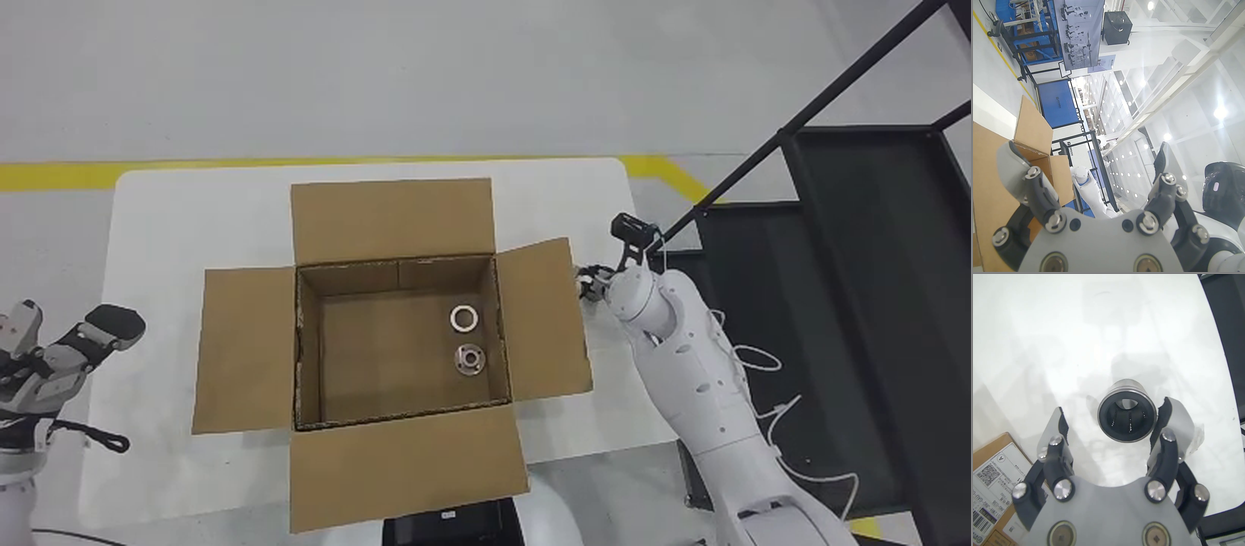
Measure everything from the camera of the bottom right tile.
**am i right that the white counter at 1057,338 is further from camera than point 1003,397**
No.

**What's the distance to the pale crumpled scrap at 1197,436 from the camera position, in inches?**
6.6 in.

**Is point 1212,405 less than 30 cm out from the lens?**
Yes.

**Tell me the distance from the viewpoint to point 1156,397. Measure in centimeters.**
16.4 cm.

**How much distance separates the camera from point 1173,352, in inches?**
5.5 in.

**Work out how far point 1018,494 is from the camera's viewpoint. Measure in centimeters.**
6.7 cm.

